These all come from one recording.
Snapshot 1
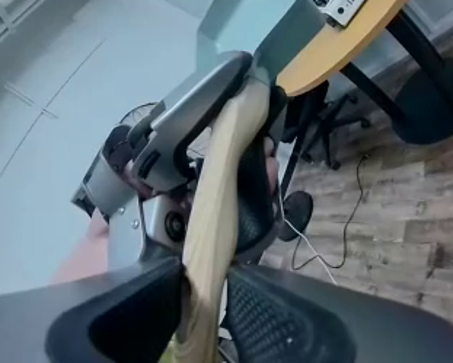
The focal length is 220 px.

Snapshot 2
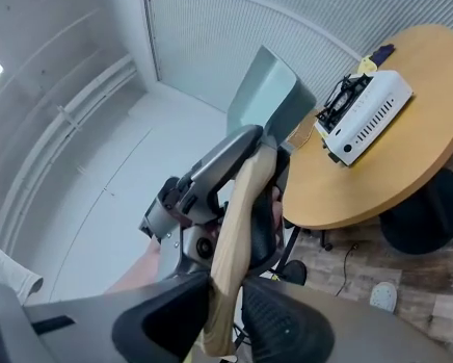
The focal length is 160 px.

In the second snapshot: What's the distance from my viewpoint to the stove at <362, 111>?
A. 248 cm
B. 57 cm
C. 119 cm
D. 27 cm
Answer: D. 27 cm
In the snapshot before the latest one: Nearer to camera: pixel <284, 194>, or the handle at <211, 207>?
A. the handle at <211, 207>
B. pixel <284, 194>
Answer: A. the handle at <211, 207>
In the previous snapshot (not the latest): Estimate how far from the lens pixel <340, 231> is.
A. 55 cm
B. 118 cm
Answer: B. 118 cm
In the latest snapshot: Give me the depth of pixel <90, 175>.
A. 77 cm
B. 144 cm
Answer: B. 144 cm
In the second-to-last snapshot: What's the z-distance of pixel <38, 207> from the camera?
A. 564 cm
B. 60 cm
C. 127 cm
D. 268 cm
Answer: C. 127 cm
